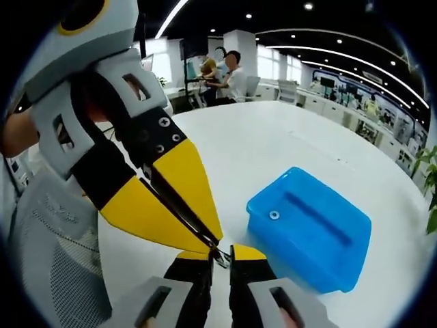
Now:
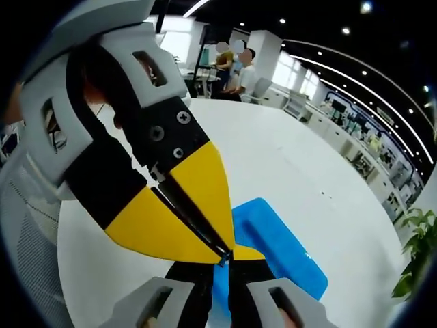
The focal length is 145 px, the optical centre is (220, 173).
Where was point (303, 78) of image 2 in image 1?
[286, 65]
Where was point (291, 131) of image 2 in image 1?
[293, 116]
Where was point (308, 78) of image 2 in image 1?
[291, 64]
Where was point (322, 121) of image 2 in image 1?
[317, 102]
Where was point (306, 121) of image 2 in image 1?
[302, 105]
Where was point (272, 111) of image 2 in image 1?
[268, 103]
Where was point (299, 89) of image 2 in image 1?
[285, 77]
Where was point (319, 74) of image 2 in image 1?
[299, 56]
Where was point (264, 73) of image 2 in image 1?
[249, 71]
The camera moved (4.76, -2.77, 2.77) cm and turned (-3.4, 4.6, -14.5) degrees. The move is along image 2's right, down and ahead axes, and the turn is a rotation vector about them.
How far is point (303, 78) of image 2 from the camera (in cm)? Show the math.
In image 1: (286, 65)
Lens distortion: too large to triangulate
Depth by eye ≈ 366.8 cm
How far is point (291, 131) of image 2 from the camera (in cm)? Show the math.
In image 1: (293, 116)
Lens distortion: too large to triangulate
Depth by eye ≈ 61.5 cm
